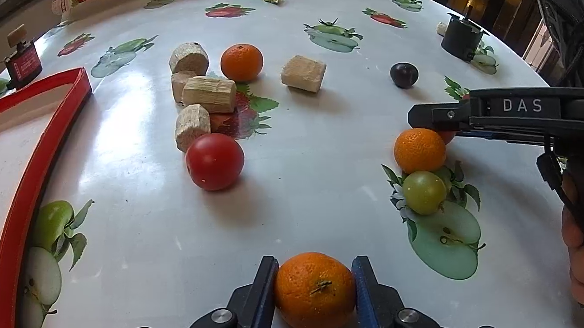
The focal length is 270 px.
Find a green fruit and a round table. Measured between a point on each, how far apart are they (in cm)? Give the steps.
Green fruit: at (424, 192), depth ~ 15.3 cm
Round table: at (328, 151), depth ~ 18.2 cm
Offset in the image plane ~ 6.2 cm
Depth offset = 18.2 - 15.3 = 2.9 cm
Straight-line distance = sqrt(offset in the image plane**2 + depth offset**2) = sqrt(6.2**2 + 2.9**2) = 6.8 cm
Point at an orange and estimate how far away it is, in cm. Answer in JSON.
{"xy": [315, 291], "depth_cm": 9.7}
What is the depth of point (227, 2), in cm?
36.4
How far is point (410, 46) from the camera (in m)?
0.33
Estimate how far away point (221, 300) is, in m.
0.12
